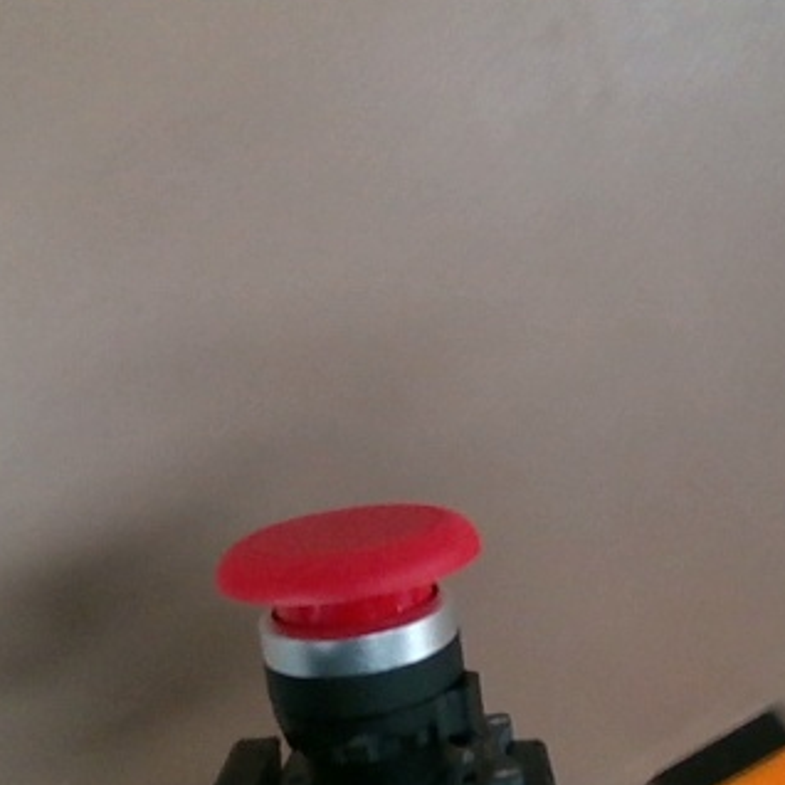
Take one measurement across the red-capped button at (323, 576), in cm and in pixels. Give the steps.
Physical span ≈ 3.6 cm
Edges: (225, 593), (478, 551)
Span in pixels = sqrt((478 - 225)^2 + (593 - 551)^2) = 256 px
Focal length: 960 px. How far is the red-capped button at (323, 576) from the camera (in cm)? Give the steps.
Distance from the camera = focal length * physical span / span in pixels = 960 * 3.6 / 256 = 13.5 cm
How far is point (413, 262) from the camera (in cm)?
39.5
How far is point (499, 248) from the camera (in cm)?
39.6
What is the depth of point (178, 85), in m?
0.375
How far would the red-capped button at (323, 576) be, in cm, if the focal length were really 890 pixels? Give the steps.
Distance from the camera = focal length * physical span / span in pixels = 890 * 3.6 / 256 = 12.5 cm
